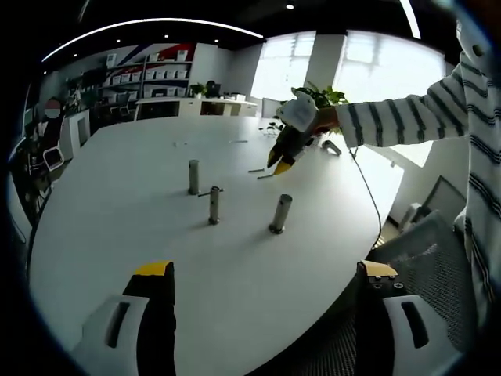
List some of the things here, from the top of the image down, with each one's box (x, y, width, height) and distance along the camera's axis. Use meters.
white storage bin: [145, 70, 10, 10]; 2.960 m
green potted plant: [190, 83, 17, 16]; 2.621 m
white storage bin: [167, 87, 10, 9]; 3.627 m
white storage bin: [177, 87, 9, 10]; 3.843 m
white cabinet: [178, 99, 23, 17]; 2.385 m
metal cylinder: [189, 160, 11, 35]; 0.282 m
metal cylinder: [209, 186, 12, 39]; 0.248 m
metal cylinder: [269, 194, 24, 40]; 0.265 m

